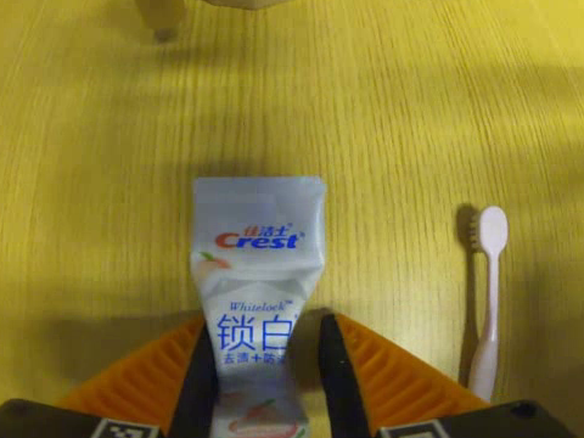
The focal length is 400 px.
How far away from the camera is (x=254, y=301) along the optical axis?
5.06 inches

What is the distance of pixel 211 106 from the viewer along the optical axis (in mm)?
174

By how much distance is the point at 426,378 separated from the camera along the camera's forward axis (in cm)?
10.3

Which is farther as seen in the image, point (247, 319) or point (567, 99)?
point (567, 99)

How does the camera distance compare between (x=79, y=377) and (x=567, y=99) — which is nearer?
(x=79, y=377)

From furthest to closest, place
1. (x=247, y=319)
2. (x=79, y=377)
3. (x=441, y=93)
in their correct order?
(x=441, y=93), (x=79, y=377), (x=247, y=319)

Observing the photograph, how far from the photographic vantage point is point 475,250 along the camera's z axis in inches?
6.58

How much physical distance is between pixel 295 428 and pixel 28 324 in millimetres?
135

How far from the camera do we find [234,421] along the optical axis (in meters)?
0.115

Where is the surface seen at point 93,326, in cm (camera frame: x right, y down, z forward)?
(-8.9, 5.9, 15.7)

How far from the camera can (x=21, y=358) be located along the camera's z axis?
0.496ft

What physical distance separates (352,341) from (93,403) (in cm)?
8.7

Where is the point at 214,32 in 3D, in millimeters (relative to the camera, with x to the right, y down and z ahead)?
(-41, -111, 180)

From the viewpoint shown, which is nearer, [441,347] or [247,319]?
[247,319]

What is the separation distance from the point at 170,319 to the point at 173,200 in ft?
0.197

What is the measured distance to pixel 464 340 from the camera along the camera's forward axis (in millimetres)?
163

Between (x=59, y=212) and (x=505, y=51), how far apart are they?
0.863 feet

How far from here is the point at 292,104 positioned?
6.91 inches

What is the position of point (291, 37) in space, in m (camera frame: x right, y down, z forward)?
(0.000, -0.106, 0.181)

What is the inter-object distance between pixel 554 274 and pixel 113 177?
0.745ft

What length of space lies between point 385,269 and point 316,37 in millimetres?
136

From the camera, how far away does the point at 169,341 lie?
0.417ft

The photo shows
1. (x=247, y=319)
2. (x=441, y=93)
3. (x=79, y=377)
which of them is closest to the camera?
(x=247, y=319)
